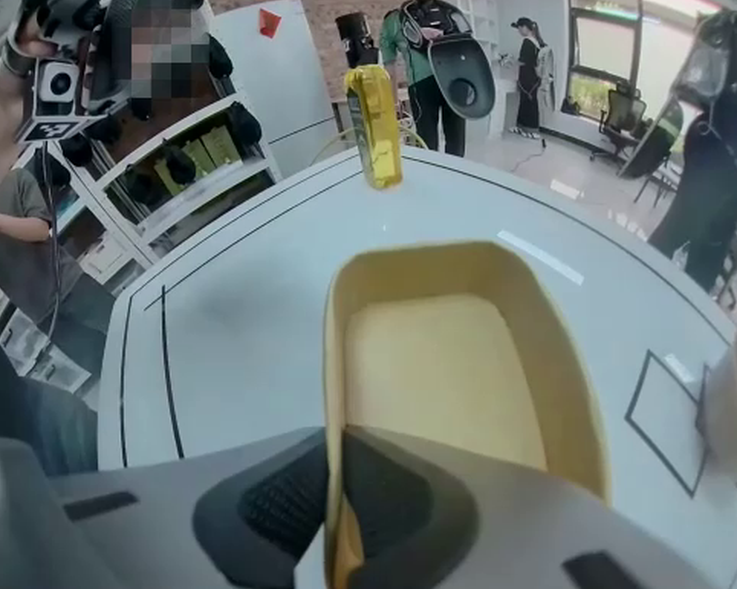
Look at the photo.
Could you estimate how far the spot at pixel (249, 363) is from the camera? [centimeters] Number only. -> 16.1
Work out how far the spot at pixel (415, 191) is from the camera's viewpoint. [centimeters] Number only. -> 27.9
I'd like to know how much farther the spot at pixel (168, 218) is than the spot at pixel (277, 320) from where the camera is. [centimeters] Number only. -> 87.2
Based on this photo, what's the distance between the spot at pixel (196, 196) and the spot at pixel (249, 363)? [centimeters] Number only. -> 149.0
